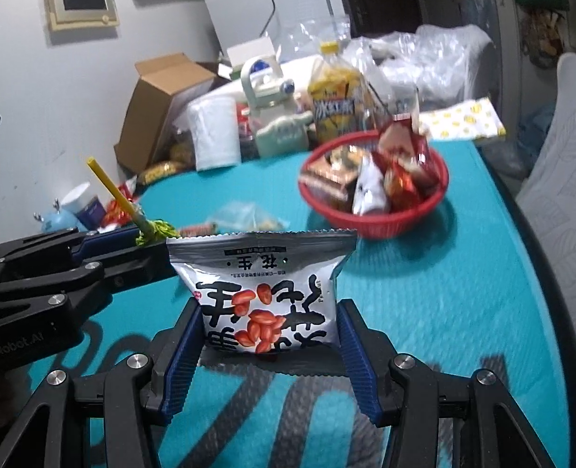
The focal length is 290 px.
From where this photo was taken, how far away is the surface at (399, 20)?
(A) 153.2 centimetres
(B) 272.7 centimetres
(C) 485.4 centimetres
B
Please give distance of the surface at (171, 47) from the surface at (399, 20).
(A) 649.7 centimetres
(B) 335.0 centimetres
B
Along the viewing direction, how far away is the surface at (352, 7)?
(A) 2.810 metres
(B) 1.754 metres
A
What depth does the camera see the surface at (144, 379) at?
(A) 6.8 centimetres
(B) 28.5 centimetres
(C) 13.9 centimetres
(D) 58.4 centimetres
A
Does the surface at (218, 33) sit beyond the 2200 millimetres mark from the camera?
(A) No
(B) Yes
A
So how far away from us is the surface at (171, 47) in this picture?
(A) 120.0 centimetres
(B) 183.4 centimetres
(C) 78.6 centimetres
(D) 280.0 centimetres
C
